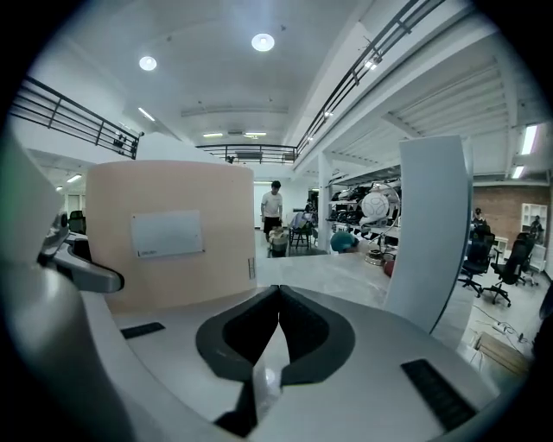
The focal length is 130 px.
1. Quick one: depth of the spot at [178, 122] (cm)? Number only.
455
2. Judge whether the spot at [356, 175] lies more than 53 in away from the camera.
Yep.
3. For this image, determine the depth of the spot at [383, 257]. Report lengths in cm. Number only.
54
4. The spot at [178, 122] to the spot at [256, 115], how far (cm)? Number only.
398
